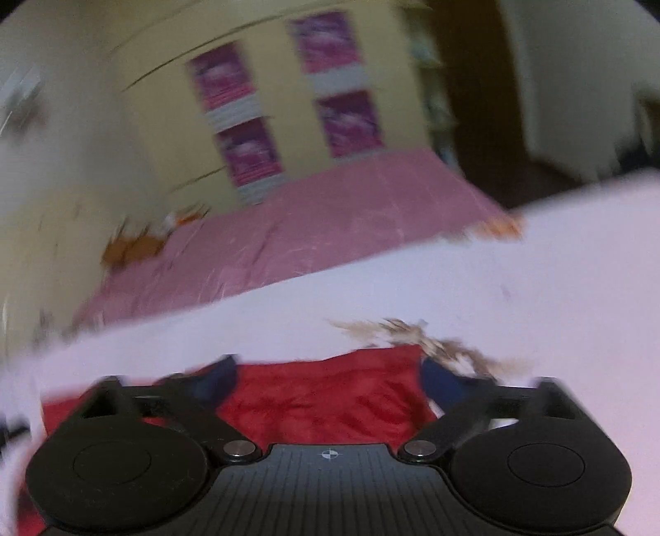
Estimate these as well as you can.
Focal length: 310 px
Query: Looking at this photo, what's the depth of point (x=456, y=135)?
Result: Point (x=456, y=135) has a depth from the camera of 2.30 metres.
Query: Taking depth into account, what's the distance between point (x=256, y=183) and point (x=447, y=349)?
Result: Taking depth into account, point (x=256, y=183) and point (x=447, y=349) are 2.13 metres apart.
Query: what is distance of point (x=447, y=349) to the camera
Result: The range from the camera to point (x=447, y=349) is 0.24 metres.
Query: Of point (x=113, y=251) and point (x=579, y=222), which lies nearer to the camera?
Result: Comparing point (x=113, y=251) and point (x=579, y=222), the smaller distance from the camera belongs to point (x=579, y=222).
